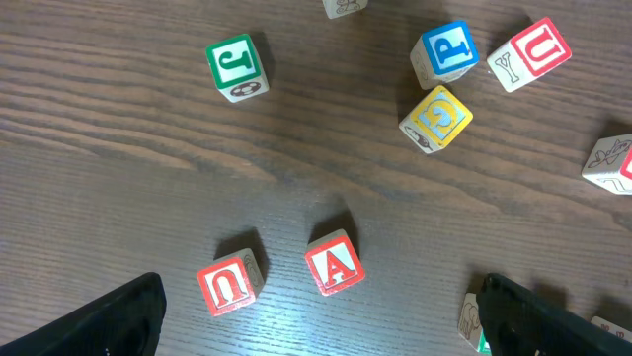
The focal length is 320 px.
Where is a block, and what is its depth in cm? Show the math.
Position in the image: (536, 49)
Endpoints: (516, 36), (541, 75)
Size in pixels = sqrt((541 - 516)**2 + (75 - 36)**2) = 46 px
Physical size ~ 2.9 cm
Depth = focal length * physical size / size in pixels = 320 * 2.9 / 46 = 20.2 cm
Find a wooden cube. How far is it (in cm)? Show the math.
Position in the image: (439, 118)
Endpoints: (419, 104), (453, 138)
Size in pixels = sqrt((453 - 419)**2 + (138 - 104)**2) = 48 px
Physical size ~ 3.0 cm
Depth = focal length * physical size / size in pixels = 320 * 3.0 / 48 = 20.0 cm
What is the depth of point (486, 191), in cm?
22.8
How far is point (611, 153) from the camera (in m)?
0.209
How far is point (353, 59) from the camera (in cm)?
23.3
